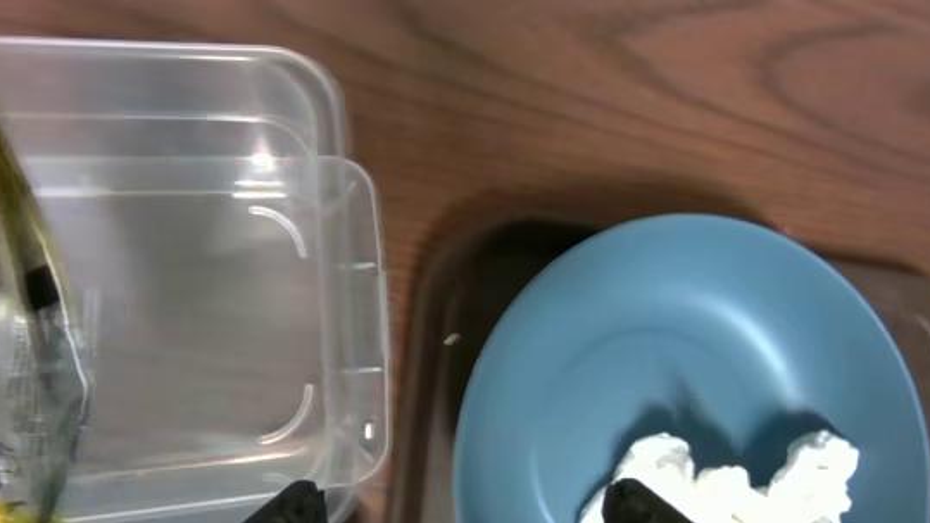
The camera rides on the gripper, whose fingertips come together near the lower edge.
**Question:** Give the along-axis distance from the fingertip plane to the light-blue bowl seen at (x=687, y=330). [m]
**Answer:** 0.162

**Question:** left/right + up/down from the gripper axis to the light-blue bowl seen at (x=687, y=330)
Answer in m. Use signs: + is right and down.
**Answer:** 0.108, 0.052

